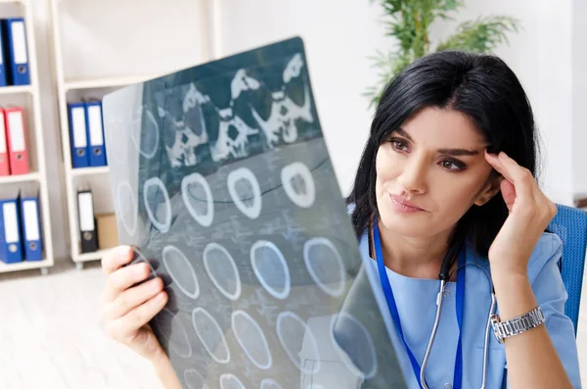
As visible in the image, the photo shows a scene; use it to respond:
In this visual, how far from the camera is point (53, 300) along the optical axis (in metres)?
3.56

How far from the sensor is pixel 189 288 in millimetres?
771

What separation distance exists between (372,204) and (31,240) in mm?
3004

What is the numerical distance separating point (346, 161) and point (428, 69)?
342 cm

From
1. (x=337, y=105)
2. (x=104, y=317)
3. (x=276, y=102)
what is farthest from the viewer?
(x=337, y=105)

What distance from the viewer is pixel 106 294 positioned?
902 millimetres

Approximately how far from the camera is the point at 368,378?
2.00ft

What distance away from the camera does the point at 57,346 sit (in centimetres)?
306

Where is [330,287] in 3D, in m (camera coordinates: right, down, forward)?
(0.03, 0.07, 0.59)

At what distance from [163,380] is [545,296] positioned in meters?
0.53

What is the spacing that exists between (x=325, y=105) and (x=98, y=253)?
1.43 metres

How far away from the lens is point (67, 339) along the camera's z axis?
10.3ft

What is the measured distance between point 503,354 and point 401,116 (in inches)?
13.8

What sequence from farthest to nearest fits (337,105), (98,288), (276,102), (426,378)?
(337,105) > (98,288) > (426,378) > (276,102)

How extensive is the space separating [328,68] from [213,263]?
12.4 feet

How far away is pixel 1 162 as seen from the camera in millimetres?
3799

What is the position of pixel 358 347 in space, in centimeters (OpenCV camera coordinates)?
(5, 11, 60)

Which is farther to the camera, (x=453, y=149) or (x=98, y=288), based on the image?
(x=98, y=288)

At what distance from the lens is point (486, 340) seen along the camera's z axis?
43.9 inches

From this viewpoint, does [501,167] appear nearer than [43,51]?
Yes

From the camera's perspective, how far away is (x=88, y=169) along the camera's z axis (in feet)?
12.7

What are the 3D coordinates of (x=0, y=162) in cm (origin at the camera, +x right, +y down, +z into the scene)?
(-136, -15, 380)
